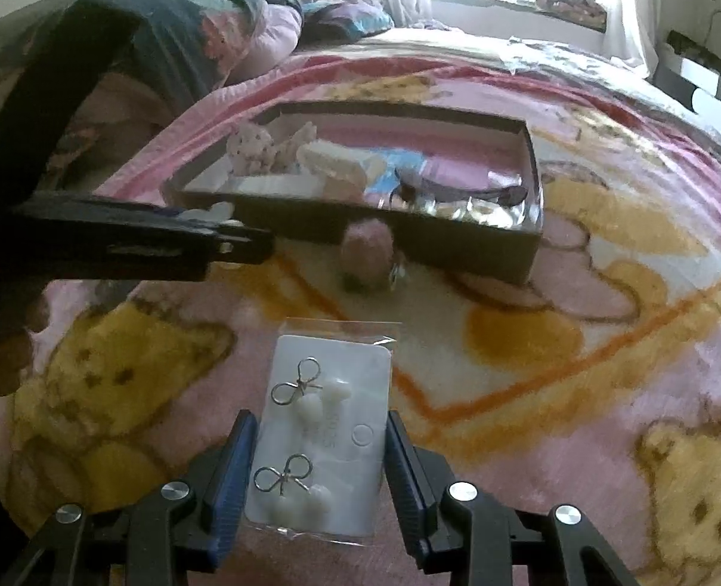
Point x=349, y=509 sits 93 mm from the camera.
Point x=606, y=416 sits 151 mm from the camera.
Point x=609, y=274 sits 229 mm from the camera.
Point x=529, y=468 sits 135 mm from the camera.
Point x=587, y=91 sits 583 mm from the camera.
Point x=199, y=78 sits 498 mm from the camera.
